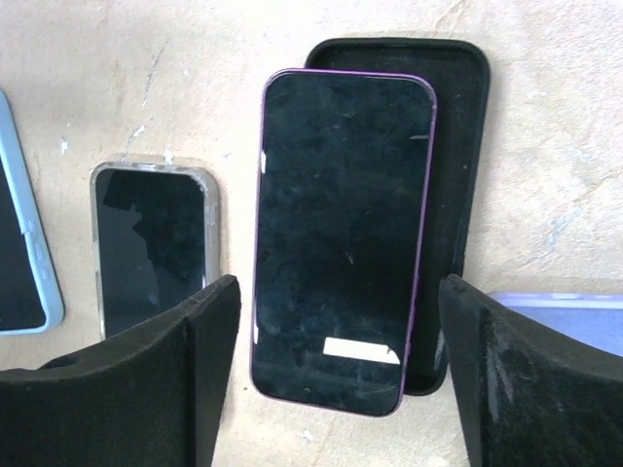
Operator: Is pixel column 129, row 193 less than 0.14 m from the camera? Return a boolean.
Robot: False
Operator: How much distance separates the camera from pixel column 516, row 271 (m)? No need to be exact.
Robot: 0.17
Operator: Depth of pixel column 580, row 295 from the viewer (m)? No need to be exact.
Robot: 0.16
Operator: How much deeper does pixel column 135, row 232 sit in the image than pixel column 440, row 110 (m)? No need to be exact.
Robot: 0.07
